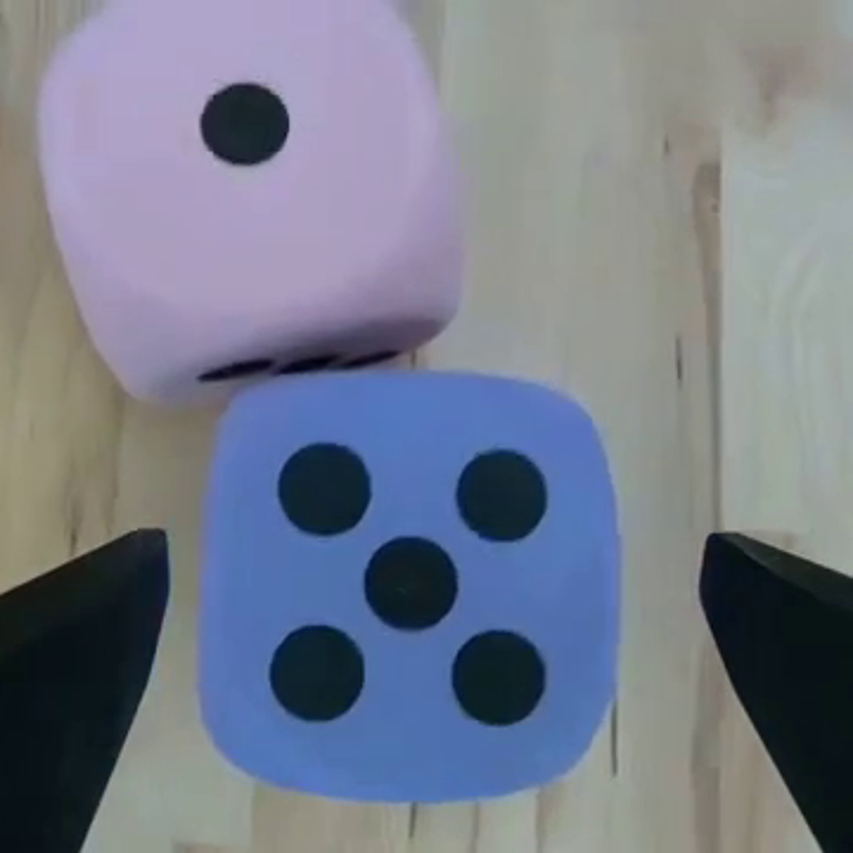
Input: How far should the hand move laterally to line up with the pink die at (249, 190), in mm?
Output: left 33
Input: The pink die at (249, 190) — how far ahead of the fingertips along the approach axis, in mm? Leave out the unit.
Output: 57
